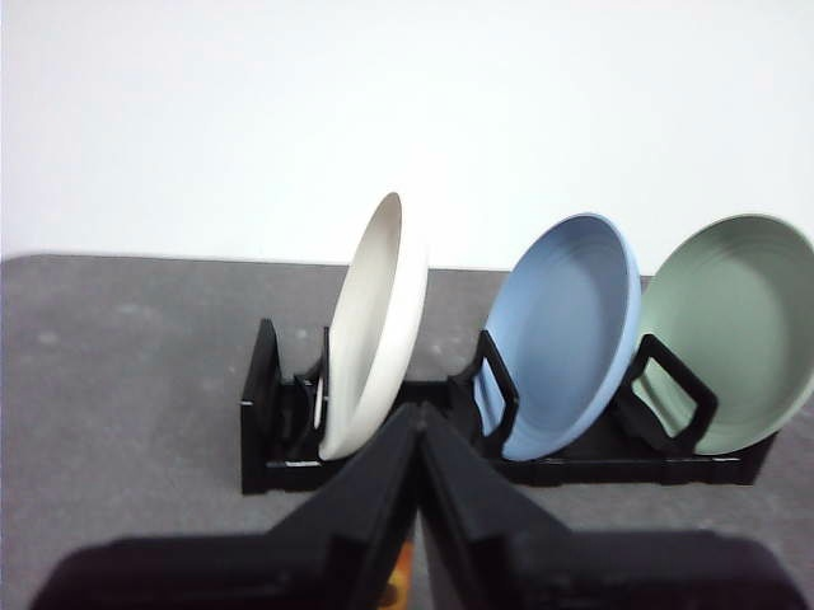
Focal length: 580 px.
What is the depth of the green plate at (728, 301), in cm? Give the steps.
Real span: about 19.7 cm
Opposite edges: (726, 219), (726, 451)
Span in pixels = 451 - 219 = 232 px
Depth = focal length * real span / span in pixels = 580 * 19.7 / 232 = 49.2 cm
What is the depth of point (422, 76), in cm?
70.4
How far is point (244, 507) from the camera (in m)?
0.39
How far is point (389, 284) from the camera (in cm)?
39.8
